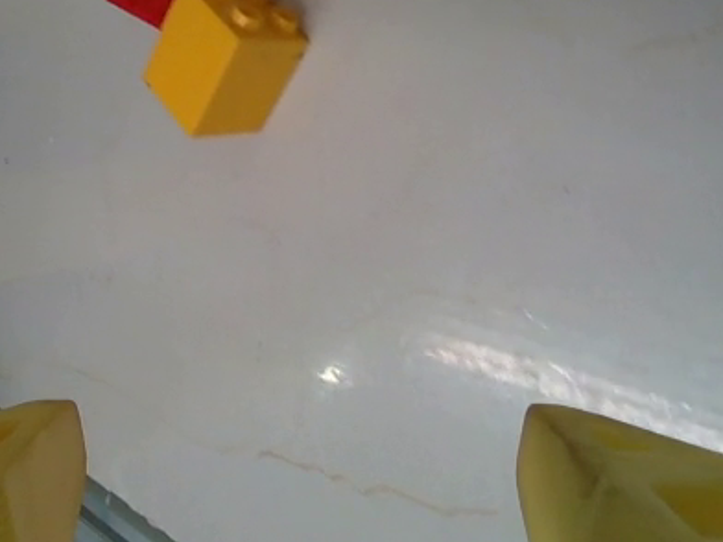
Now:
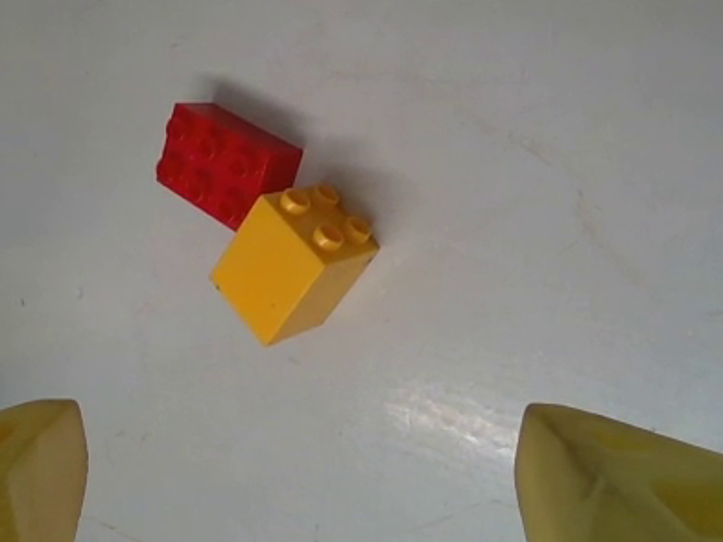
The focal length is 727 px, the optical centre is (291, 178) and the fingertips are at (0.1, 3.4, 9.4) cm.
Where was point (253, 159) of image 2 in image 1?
out of view
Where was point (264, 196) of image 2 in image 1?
out of view
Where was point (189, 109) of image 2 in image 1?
out of view
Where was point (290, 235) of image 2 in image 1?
[209, 15]
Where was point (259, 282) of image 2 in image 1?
[183, 74]
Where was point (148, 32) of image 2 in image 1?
out of view
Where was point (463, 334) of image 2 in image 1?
[388, 118]
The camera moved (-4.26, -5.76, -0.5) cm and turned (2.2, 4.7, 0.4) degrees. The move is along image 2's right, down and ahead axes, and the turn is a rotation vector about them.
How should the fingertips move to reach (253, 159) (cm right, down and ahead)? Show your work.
In image 1: out of view, so can't triangulate
Depth ≈ 24.3 cm
Right of the camera = (x - centre x) × depth / focal length = (253 - 291) × 24.3 / 727 = -1.3 cm
Down from the camera = (y - centre y) × depth / focal length = (159 - 178) × 24.3 / 727 = -0.6 cm
From the fingertips = (right, down, depth) - fingertips = (-1.3, -0.6, 24.3) - (0.1, 3.4, 9.4) = (-1.4, -4.0, 14.9) cm
Between the fingers? no
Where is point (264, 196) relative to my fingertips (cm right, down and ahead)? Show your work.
In image 1: out of view, so can't triangulate
Depth ≈ 22.7 cm
Right of the camera = (x - centre x) × depth / focal length = (264 - 291) × 22.7 / 727 = -0.8 cm
Down from the camera = (y - centre y) × depth / focal length = (196 - 178) × 22.7 / 727 = 0.6 cm
From the fingertips = (right, down, depth) - fingertips = (-0.8, 0.6, 22.7) - (0.1, 3.4, 9.4) = (-0.9, -2.8, 13.3) cm
Between the fingers? no
